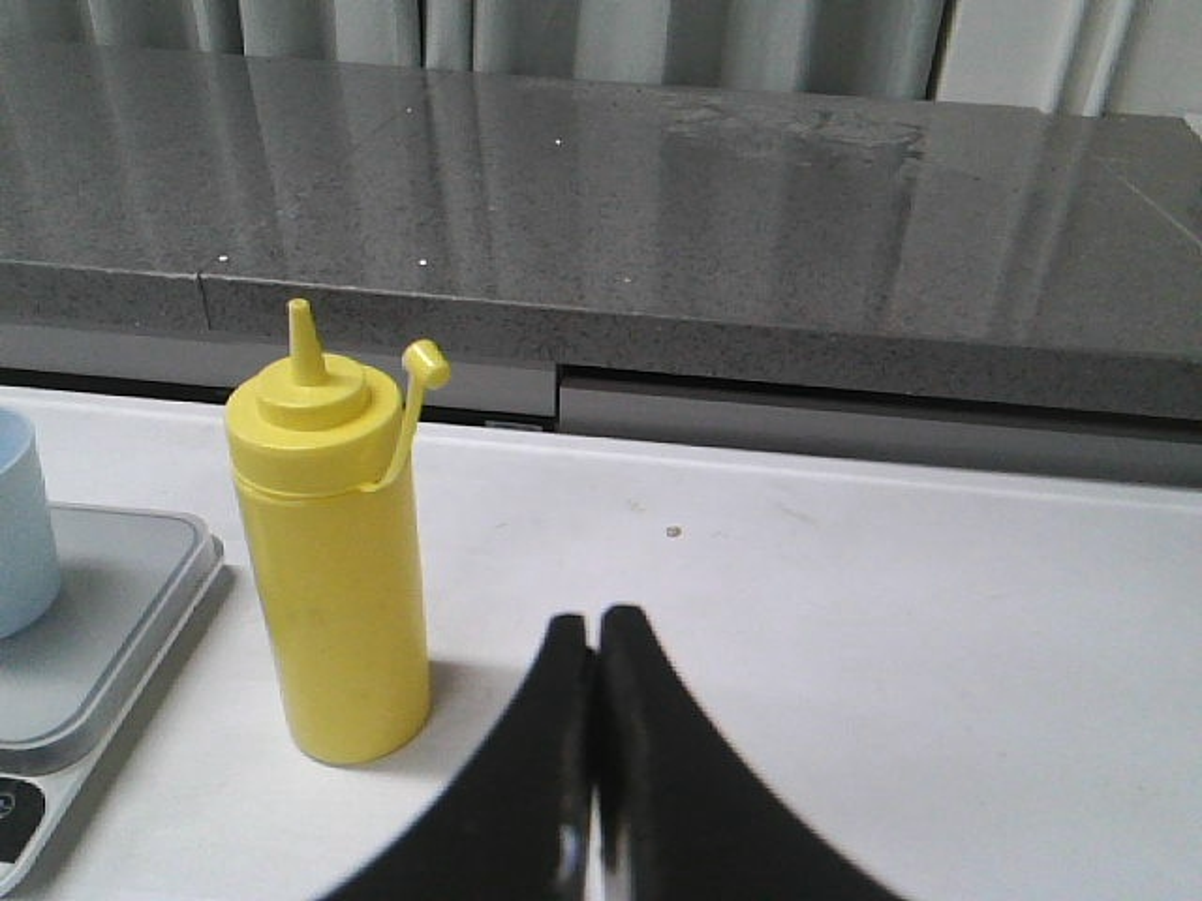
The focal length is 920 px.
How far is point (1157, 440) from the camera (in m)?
0.577
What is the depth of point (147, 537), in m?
0.454
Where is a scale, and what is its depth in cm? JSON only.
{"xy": [139, 567], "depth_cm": 43.5}
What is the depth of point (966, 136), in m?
0.927
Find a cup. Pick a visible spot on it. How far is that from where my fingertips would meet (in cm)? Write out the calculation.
Where the fingertips would meet: at (618, 682), depth ≈ 11.7 cm
Cup: at (30, 577), depth ≈ 39.1 cm
Ahead = object depth − fingertip depth = 39.1 − 11.7 = 27.4 cm
Right of the fingertips ≈ -23.9 cm
Down from the fingertips ≈ 3.0 cm
Distance = √(ahead² + right² + down²) = √(27.4² + (-23.9)² + 3.0²) = 36.5 cm
